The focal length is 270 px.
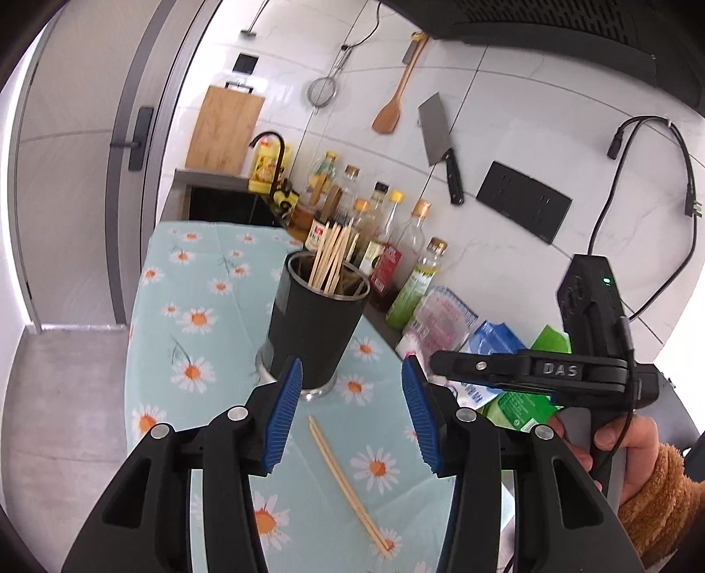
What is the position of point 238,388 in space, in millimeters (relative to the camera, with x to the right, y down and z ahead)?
(-148, 120, 311)

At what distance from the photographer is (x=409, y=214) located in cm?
60.2

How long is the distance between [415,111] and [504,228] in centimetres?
39.2

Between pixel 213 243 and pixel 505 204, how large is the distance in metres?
0.630

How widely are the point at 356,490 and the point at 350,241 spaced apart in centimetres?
49.3

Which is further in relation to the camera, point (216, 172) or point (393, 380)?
point (216, 172)

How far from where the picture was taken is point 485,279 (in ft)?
1.514

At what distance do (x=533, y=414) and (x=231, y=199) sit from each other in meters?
1.197

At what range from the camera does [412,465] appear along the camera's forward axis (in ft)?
0.988

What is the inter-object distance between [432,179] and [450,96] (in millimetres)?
222

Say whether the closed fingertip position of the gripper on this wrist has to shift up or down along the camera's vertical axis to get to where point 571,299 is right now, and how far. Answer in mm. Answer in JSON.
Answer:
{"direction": "up", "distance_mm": 31}

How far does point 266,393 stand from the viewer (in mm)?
90

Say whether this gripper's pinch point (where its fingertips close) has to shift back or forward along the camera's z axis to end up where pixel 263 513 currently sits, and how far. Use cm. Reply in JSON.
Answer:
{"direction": "forward", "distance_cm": 6.2}

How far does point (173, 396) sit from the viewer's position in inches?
10.12

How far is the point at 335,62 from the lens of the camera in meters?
0.864

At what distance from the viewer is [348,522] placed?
212mm

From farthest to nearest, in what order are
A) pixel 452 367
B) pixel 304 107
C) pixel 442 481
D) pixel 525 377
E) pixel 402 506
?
pixel 304 107 → pixel 442 481 → pixel 402 506 → pixel 452 367 → pixel 525 377

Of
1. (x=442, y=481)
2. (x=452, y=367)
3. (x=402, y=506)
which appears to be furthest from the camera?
(x=442, y=481)

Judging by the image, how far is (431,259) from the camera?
50.2 cm

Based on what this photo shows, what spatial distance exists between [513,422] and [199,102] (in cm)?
135.8

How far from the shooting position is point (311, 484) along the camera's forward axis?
241 millimetres

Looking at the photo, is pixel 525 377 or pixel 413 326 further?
pixel 413 326

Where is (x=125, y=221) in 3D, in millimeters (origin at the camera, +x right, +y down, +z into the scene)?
(-1022, -328, 860)

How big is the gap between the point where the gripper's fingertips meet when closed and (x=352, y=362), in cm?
31.4

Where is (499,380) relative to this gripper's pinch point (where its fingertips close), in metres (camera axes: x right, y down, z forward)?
(0.091, 0.019, 0.016)

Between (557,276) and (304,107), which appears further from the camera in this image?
(304,107)

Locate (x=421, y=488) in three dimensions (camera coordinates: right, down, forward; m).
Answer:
(0.084, 0.243, 0.273)
